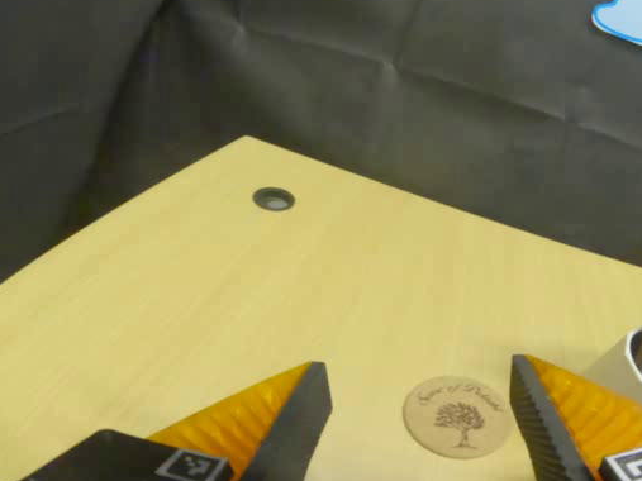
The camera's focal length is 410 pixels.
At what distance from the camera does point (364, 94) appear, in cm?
72.5 centimeters
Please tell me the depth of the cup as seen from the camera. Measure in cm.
25.7 centimeters
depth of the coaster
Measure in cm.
32.0 centimeters
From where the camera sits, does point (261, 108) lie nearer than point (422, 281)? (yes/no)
no
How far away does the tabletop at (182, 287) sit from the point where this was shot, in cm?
42.3 centimeters
